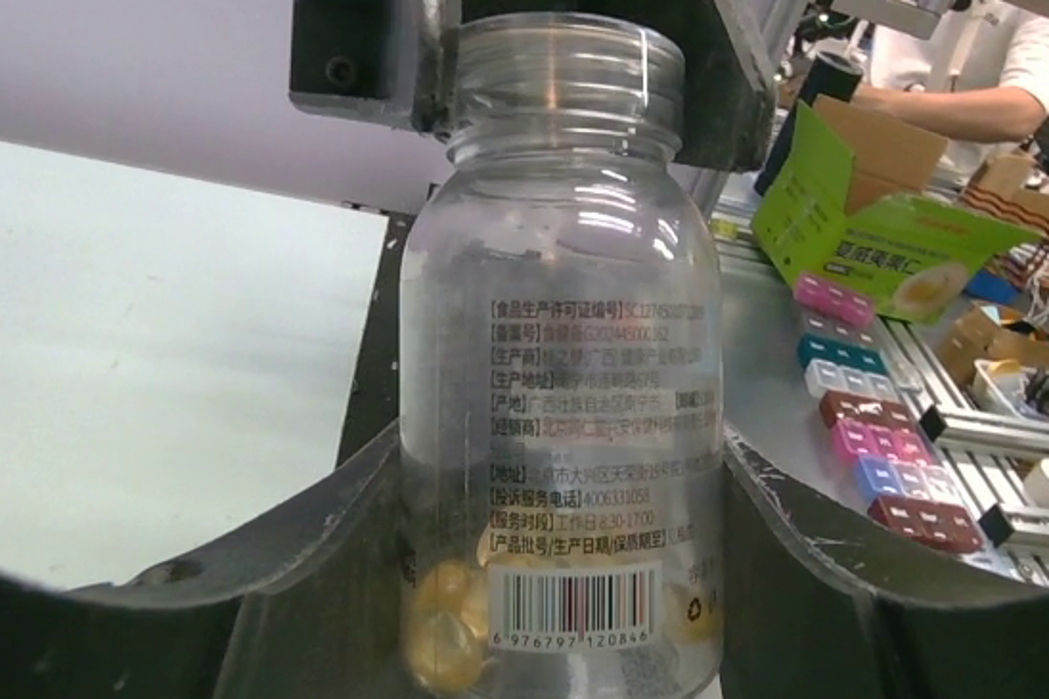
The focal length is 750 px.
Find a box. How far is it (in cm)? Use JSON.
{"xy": [824, 200], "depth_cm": 83.7}
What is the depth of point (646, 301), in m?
0.11
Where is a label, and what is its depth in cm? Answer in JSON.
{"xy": [548, 611], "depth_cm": 10.2}
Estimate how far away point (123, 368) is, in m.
0.52
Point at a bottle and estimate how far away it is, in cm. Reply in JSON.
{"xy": [563, 426], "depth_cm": 10.4}
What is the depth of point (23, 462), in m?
0.45
